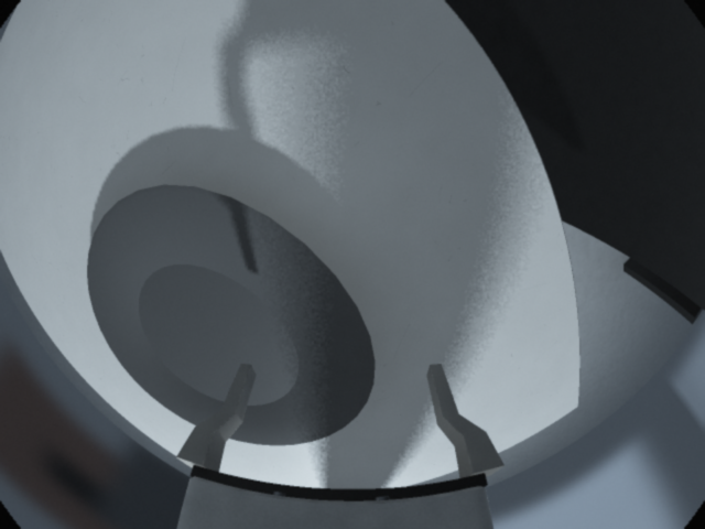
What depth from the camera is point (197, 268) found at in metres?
0.136

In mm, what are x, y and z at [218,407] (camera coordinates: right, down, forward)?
(-119, 127, 190)

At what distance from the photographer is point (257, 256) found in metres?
0.123

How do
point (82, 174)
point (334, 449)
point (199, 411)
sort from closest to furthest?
point (82, 174)
point (199, 411)
point (334, 449)

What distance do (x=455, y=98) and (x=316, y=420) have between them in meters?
0.227

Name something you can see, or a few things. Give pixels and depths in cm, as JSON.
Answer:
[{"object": "plate", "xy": [225, 310], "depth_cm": 14.8}]

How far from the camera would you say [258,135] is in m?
0.111

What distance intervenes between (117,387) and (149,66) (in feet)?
1.142

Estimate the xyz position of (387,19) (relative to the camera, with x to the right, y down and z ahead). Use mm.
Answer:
(16, -116, 85)

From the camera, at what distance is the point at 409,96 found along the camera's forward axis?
103 millimetres

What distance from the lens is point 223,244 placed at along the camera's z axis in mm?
122

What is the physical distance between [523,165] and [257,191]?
0.140 metres

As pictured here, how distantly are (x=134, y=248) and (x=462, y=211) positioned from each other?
0.627ft

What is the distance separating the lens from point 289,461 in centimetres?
24.4

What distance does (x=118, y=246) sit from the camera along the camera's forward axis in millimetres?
121

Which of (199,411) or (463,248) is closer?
(463,248)

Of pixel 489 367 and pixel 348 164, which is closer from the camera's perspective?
pixel 348 164

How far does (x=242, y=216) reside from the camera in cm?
11.1
